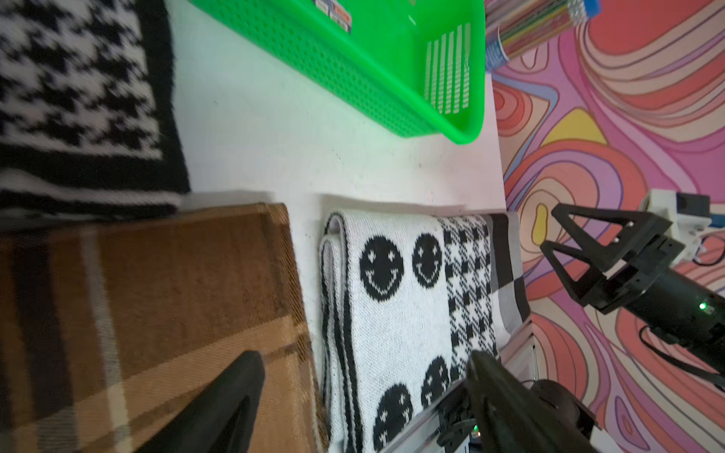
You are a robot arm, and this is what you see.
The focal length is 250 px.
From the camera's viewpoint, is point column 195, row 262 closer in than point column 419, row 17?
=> Yes.
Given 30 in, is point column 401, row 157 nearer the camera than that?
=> Yes.
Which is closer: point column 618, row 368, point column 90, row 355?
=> point column 90, row 355
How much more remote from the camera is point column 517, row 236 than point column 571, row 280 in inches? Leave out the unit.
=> 8.8
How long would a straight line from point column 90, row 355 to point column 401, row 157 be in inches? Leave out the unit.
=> 13.8
